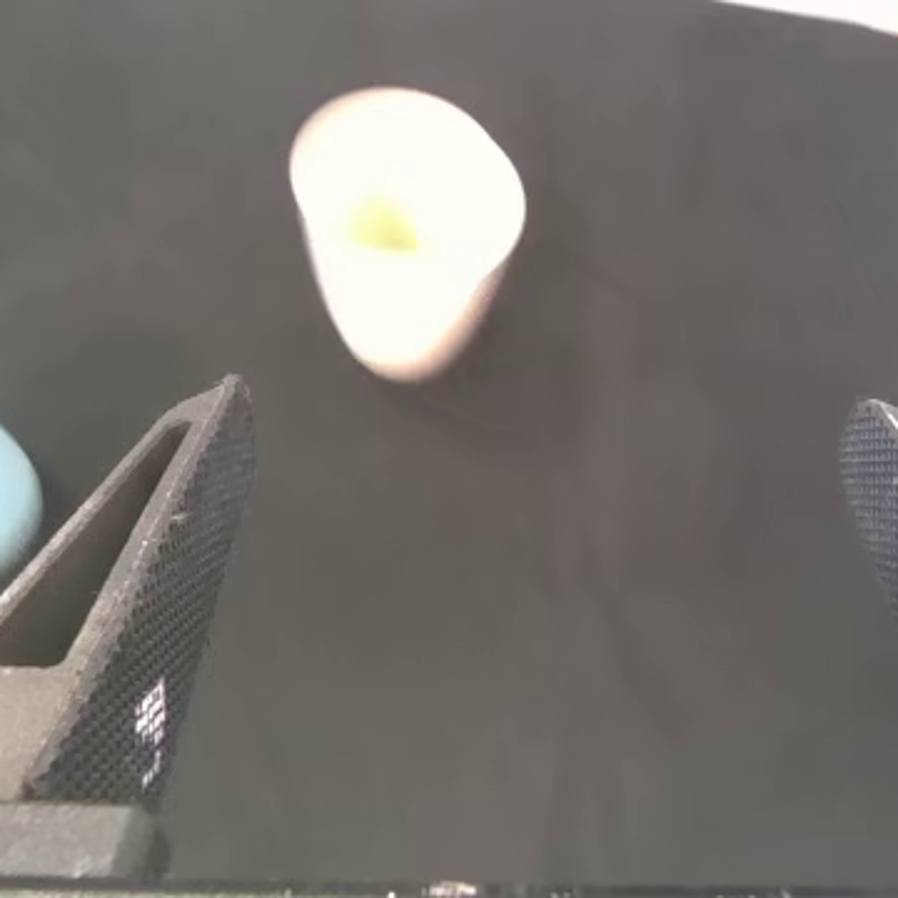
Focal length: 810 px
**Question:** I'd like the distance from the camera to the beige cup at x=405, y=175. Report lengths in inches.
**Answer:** 13 in

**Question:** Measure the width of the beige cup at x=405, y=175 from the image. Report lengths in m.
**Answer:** 0.08 m

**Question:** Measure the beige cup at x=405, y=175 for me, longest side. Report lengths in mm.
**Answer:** 118 mm

